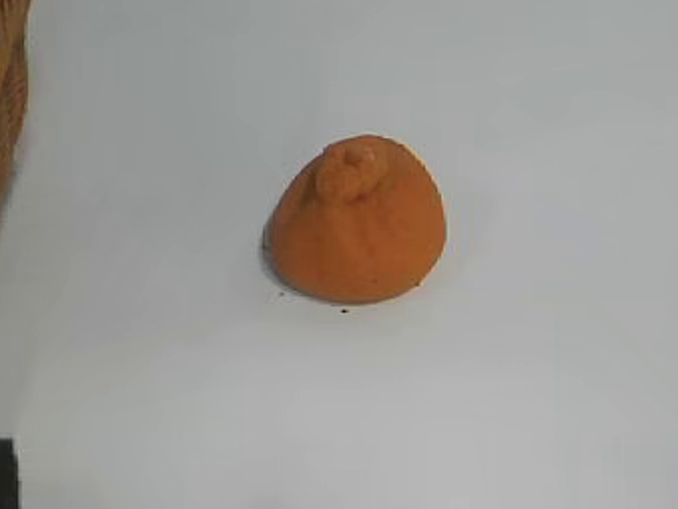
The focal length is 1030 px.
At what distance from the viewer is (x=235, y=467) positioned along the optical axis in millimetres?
421

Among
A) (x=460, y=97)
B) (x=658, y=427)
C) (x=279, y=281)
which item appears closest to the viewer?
(x=658, y=427)

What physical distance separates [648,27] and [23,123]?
1.204 ft

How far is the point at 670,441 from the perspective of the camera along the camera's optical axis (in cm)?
41.6

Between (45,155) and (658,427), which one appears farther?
(45,155)

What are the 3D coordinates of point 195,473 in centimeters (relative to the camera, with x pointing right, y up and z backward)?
(-5.8, -9.0, -42.0)

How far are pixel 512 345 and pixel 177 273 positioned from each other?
164 millimetres

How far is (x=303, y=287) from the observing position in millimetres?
486

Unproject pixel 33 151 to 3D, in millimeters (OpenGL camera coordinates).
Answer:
(-169, 57, -573)

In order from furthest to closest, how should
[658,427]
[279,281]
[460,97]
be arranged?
[460,97] > [279,281] > [658,427]

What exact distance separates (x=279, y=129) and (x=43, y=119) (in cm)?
13.8

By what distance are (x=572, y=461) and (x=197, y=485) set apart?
0.496 feet

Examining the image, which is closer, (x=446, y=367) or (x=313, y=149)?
(x=446, y=367)

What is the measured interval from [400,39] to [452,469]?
1.002 feet

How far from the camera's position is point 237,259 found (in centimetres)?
50.3

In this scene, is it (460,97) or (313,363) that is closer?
(313,363)

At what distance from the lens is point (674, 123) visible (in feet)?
1.82

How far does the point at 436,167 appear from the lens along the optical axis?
542 millimetres

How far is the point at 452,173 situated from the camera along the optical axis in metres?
0.54

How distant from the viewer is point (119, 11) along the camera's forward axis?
2.192ft

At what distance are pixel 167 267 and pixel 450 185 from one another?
0.15 metres

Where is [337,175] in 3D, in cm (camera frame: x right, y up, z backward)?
(0.0, 3.6, -46.0)

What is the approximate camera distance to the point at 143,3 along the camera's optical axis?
26.54 inches
